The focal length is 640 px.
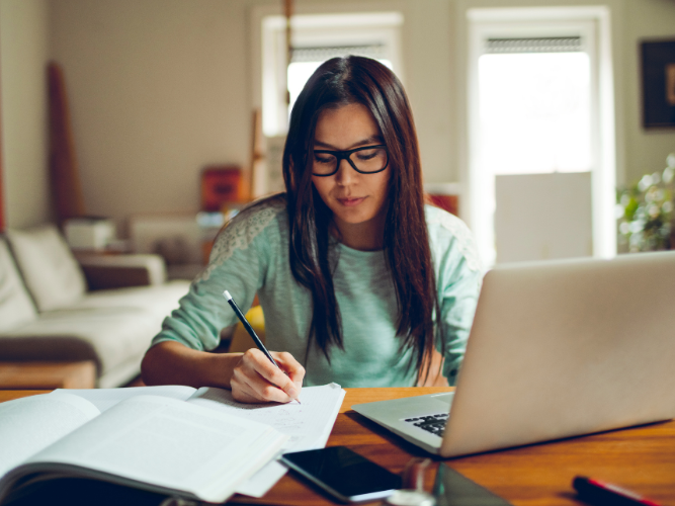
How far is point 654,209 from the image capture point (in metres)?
4.12

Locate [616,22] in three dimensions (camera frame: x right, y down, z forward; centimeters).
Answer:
(194, -160, 447)

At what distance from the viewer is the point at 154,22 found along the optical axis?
4.68 metres

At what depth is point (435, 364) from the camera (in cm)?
138

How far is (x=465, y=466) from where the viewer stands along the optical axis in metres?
0.69

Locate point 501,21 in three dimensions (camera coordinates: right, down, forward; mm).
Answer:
(1196, -1688, 4693)

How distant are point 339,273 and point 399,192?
210 millimetres

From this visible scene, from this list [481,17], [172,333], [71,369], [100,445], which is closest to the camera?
[100,445]

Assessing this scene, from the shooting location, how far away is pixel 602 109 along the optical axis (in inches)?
184

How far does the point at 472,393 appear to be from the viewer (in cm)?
66

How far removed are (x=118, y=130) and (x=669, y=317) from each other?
4.60 metres

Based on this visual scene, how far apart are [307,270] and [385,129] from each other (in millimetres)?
319

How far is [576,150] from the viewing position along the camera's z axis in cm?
480

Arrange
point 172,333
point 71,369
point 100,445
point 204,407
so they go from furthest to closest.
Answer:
1. point 71,369
2. point 172,333
3. point 204,407
4. point 100,445

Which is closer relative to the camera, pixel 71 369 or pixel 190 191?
pixel 71 369

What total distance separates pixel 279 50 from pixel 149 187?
56.2 inches

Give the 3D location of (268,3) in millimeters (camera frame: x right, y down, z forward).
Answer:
(-495, -1792, 4595)

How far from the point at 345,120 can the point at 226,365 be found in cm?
50

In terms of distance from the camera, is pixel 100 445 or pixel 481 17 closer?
pixel 100 445

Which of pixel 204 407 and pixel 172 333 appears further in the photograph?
pixel 172 333

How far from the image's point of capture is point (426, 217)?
1357 mm

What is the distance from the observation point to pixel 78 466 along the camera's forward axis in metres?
0.58

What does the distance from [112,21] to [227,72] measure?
0.94 metres
